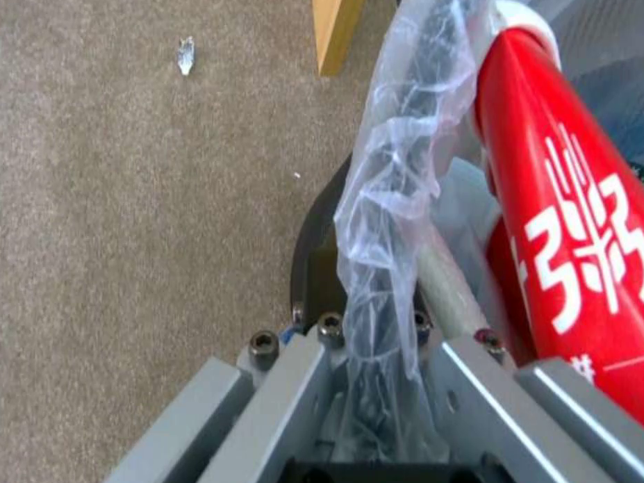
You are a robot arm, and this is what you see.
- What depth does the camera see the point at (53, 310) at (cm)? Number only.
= 32.6
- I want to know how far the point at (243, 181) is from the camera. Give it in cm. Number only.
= 39.1
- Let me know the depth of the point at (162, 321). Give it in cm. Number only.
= 34.5
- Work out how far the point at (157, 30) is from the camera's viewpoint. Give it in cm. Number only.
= 40.0
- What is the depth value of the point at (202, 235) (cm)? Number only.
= 37.0
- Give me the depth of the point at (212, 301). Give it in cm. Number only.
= 36.0
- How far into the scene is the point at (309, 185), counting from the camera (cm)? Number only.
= 40.9
